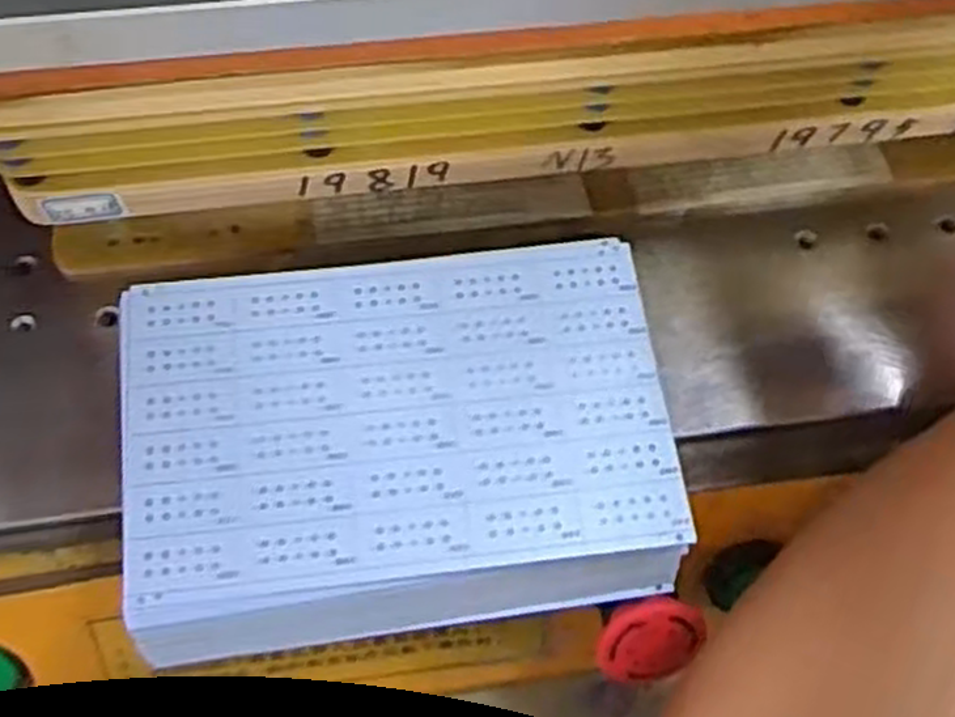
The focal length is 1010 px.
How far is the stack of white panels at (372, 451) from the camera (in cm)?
33.4
